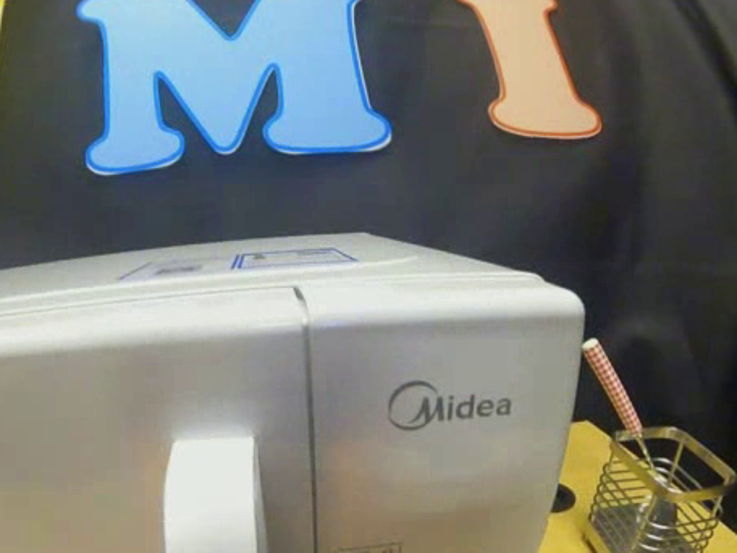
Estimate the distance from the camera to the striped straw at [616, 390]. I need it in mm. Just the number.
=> 319
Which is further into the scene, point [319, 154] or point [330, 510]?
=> point [319, 154]
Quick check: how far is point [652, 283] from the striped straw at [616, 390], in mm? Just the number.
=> 367
